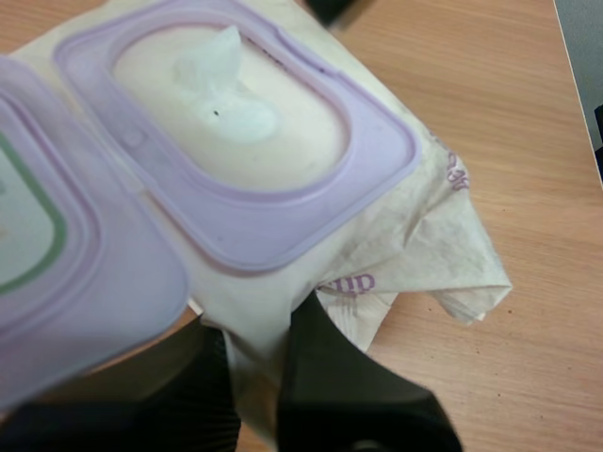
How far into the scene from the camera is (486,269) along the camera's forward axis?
119 mm

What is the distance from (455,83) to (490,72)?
3.3 cm

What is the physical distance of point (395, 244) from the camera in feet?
0.401

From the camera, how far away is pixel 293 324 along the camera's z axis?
95 millimetres

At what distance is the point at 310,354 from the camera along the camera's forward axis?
0.074 m

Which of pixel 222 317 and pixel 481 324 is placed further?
pixel 481 324

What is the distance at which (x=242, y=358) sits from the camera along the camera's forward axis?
0.317 feet

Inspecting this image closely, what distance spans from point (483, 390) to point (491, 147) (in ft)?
0.463

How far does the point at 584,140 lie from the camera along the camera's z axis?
9.36 inches

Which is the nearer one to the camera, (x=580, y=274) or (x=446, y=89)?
(x=580, y=274)

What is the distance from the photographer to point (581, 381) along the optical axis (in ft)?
0.551

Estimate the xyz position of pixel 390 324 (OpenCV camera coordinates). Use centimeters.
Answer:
(3.7, 4.5, 16.6)

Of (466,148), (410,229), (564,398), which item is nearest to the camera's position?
(410,229)

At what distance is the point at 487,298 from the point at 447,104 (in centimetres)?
15.6

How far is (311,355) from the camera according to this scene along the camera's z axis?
7.4cm

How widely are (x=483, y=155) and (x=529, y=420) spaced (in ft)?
0.465

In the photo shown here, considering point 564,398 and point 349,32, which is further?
point 349,32

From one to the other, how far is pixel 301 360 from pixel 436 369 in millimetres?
113

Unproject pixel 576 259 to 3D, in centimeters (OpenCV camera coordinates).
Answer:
(14.6, 1.9, 19.7)

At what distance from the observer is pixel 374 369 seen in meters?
0.067

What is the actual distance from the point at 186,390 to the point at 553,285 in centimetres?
19.3

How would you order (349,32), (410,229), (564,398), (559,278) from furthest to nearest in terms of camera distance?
(349,32) > (559,278) > (564,398) > (410,229)

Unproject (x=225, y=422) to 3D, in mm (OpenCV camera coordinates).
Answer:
(-21, 50, 91)
